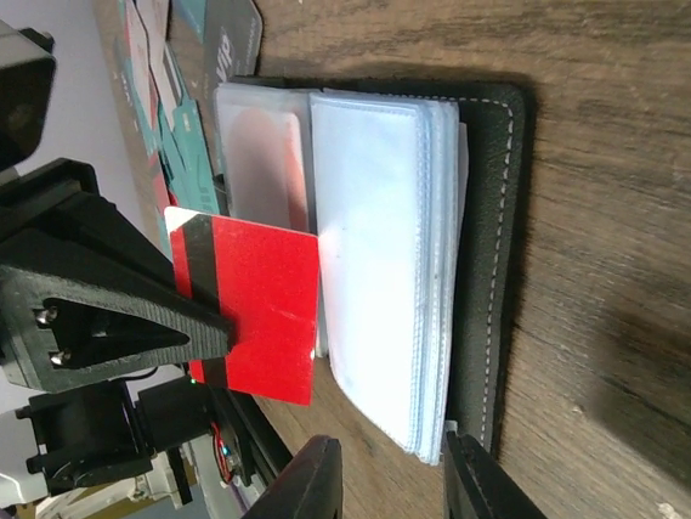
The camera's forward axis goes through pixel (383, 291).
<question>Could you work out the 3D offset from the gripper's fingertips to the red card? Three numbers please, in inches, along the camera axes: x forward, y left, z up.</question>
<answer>(2.7, 1.8, 1.6)</answer>
